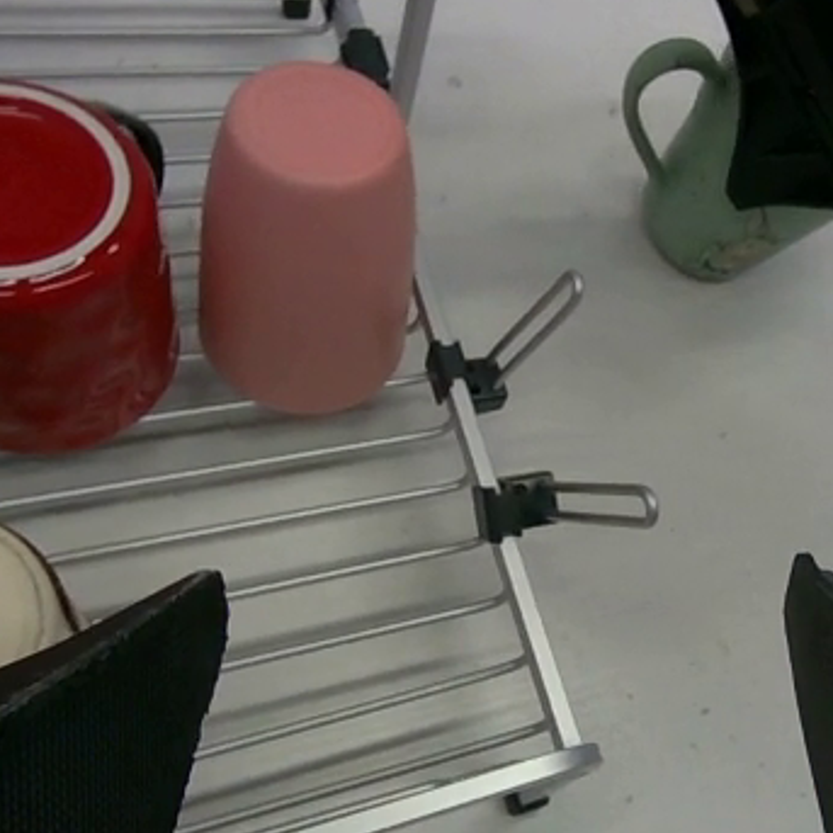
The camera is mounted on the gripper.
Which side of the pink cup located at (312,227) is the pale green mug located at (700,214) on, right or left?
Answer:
right
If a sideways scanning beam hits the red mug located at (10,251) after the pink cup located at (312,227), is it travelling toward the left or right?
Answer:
left
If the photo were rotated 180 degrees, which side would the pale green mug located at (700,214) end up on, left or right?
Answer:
left
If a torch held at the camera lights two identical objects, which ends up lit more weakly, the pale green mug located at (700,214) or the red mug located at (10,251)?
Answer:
the pale green mug
